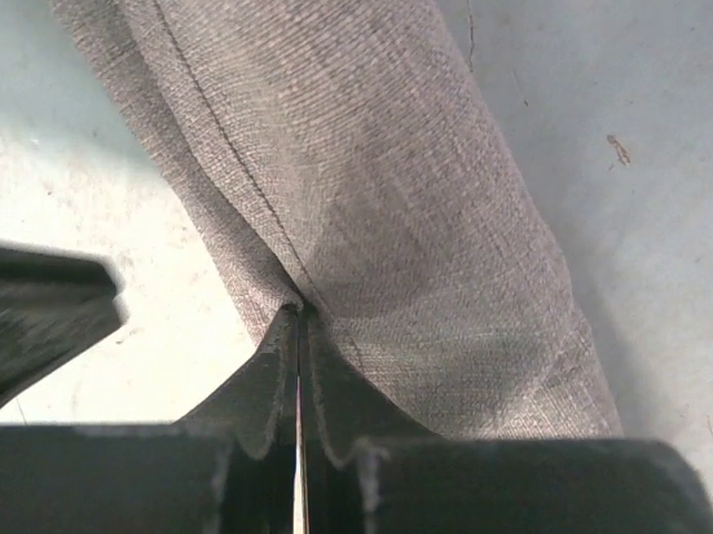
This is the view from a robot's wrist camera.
| pixel (273, 437) depth estimate | 7.2 cm |
| pixel (30, 402) depth estimate | 22.0 cm |
| pixel (567, 362) depth estimate | 12.9 cm |
